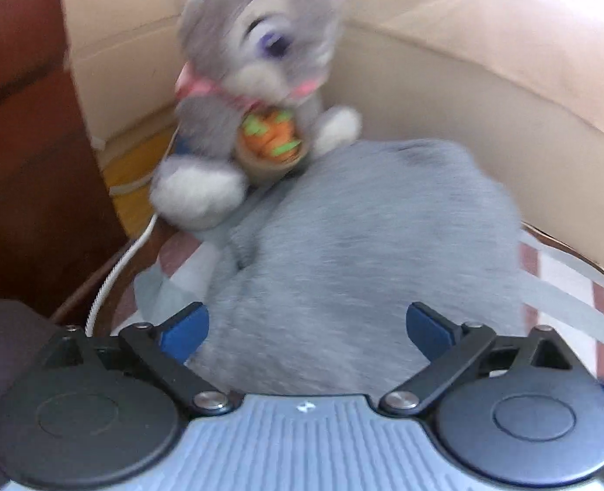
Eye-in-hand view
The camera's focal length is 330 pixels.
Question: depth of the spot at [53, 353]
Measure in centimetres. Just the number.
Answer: 7.5

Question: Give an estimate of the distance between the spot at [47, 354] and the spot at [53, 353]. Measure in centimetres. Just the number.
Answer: 0.2

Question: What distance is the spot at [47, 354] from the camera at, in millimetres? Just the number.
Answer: 73

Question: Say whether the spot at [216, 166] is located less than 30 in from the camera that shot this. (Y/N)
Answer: Y

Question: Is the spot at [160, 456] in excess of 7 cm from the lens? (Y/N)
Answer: N

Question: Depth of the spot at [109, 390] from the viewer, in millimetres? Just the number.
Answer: 61

